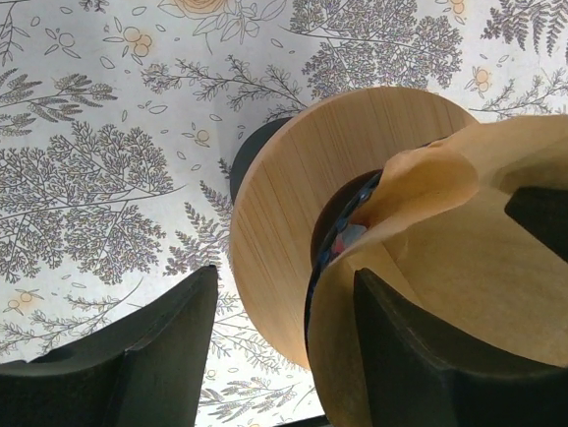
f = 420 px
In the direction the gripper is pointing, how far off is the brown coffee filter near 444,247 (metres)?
0.008 metres

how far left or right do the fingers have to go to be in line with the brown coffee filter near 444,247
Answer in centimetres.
5.7 centimetres right

